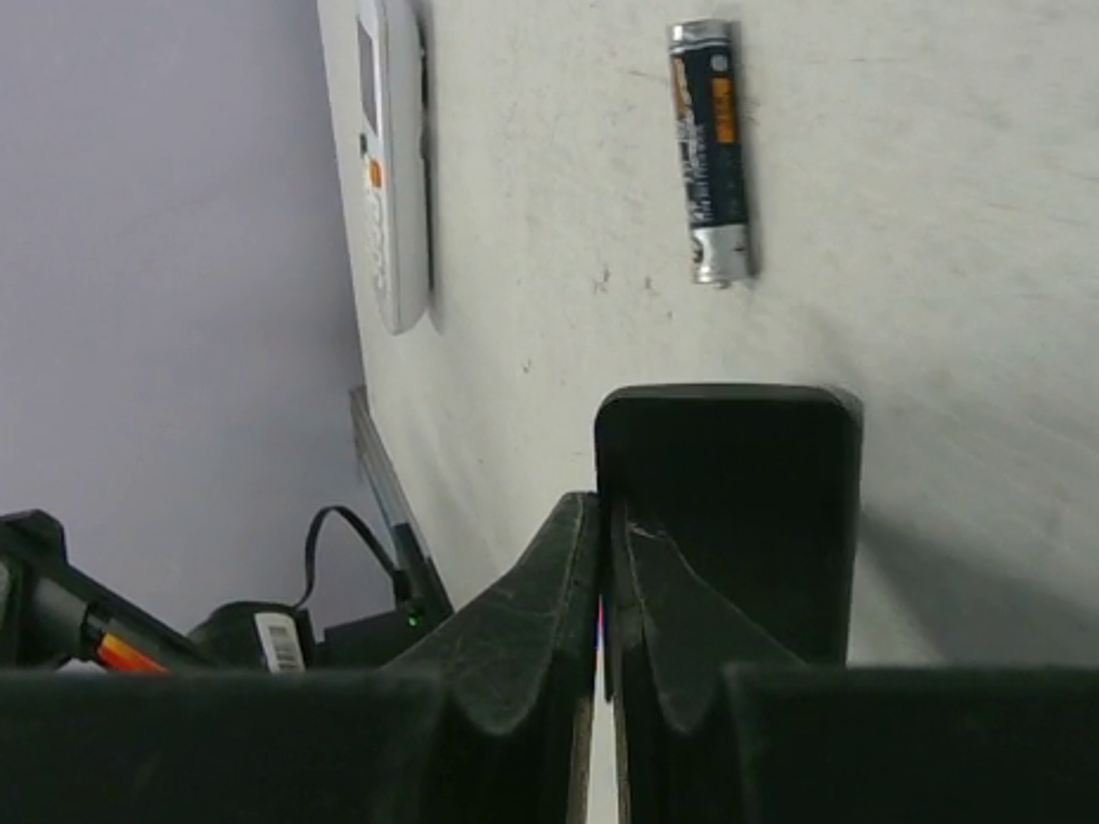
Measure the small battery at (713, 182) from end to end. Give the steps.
Actual span ≈ 4.2 cm
Edges: (698, 22), (723, 284)
Apparent span = sqrt((723 - 698)^2 + (284 - 22)^2) = 263 px
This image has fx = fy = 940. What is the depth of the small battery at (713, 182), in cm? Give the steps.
Distance from the camera = focal length * actual span / apparent span = 940 * 4.2 / 263 = 15.0 cm
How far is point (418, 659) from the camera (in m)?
0.085
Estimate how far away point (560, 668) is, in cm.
8.1
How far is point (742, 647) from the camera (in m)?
0.086
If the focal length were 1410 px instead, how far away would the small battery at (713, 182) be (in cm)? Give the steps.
Distance from the camera = focal length * actual span / apparent span = 1410 * 4.2 / 263 = 22.5 cm
